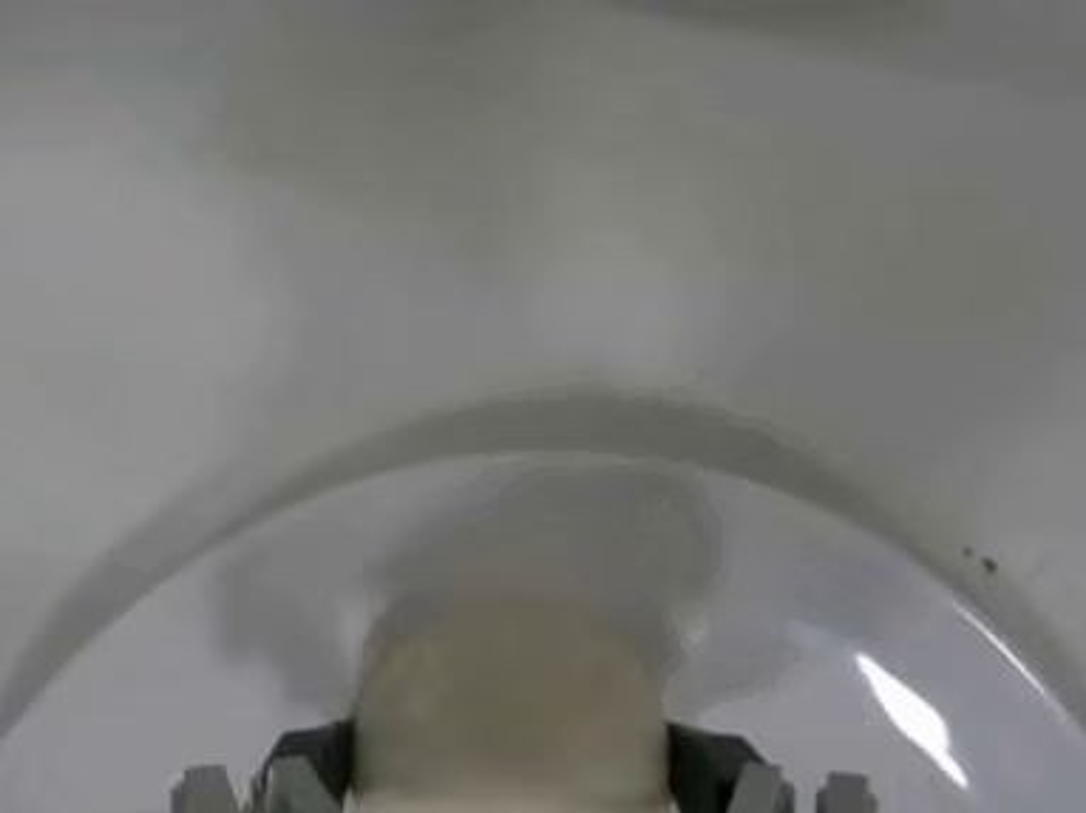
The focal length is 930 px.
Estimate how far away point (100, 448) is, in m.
0.24
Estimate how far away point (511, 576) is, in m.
0.23
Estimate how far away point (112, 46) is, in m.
0.25
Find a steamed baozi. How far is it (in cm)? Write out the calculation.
Position in the image: (511, 695)
Opposite edges: (355, 715), (664, 715)
Size in pixels = 664 - 355 = 309 px
Physical size: about 7.7 cm
Distance = focal length * physical size / size in pixels = 930 * 7.7 / 309 = 23.2 cm
